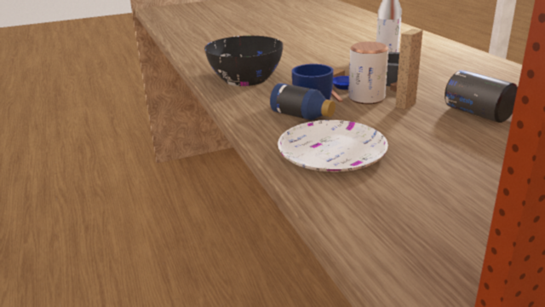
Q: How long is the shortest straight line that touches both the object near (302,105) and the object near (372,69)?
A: 9 cm
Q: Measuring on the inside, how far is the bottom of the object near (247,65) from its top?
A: 8 cm
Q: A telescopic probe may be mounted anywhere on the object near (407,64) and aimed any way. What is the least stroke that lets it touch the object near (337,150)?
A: 14 cm
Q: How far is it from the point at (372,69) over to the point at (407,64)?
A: 7 cm
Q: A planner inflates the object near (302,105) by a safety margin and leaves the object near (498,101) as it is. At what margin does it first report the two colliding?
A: 21 cm
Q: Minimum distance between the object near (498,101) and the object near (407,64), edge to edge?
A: 6 cm
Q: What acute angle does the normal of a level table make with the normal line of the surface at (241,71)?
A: 67 deg
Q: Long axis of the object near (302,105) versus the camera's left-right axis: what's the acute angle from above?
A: 35 deg
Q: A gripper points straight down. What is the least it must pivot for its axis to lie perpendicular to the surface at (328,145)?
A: 0 deg
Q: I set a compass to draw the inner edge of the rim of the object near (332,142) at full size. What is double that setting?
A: 17 cm
